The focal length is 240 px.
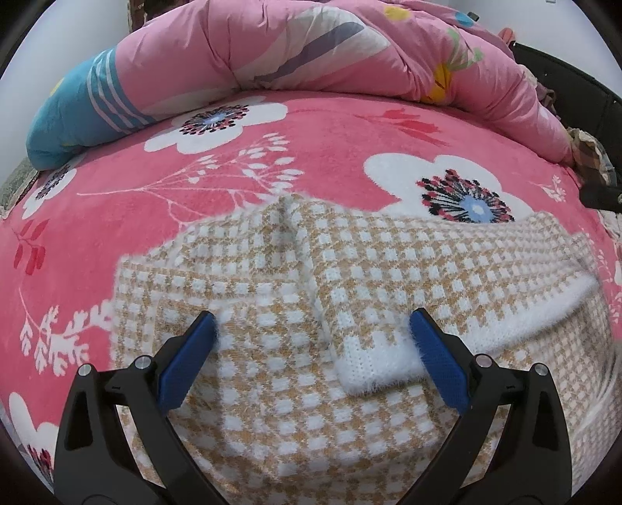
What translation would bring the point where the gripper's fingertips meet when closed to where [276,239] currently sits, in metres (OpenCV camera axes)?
(-0.021, -0.039, 0.010)

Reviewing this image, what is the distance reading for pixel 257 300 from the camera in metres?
0.114

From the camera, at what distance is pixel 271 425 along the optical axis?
77 mm

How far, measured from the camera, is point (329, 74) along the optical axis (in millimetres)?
376

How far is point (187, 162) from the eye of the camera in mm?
260

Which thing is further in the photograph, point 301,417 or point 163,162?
point 163,162

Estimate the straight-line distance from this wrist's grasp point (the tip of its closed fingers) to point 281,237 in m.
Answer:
0.045

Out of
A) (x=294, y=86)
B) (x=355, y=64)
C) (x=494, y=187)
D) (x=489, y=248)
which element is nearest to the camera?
(x=489, y=248)

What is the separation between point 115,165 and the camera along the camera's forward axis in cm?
27.6

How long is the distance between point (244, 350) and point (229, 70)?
48.2cm

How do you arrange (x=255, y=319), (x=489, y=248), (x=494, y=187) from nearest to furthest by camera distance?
(x=255, y=319)
(x=489, y=248)
(x=494, y=187)

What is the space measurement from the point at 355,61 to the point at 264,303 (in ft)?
1.481

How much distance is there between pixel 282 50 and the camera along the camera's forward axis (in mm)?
324

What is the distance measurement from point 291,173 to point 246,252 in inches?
4.86

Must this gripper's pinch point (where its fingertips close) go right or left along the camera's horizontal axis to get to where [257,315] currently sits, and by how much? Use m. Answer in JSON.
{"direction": "left", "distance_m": 0.025}

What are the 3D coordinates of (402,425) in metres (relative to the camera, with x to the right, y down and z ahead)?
(0.039, 0.076, 0.076)

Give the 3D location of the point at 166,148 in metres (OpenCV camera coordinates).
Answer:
(-0.220, -0.148, 0.290)

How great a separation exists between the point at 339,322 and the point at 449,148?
0.328 metres

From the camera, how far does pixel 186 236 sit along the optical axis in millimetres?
146

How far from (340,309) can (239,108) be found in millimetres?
408

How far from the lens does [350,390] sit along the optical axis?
8.6 cm

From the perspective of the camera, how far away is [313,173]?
0.767ft

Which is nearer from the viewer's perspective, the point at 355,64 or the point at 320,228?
the point at 320,228

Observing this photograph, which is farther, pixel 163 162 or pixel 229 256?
pixel 163 162

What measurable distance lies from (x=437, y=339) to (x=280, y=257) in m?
0.092

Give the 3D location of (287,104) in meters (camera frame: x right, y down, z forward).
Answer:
(-0.044, -0.248, 0.362)

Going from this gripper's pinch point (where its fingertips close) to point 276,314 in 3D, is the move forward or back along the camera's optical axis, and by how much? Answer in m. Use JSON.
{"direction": "back", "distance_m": 0.023}
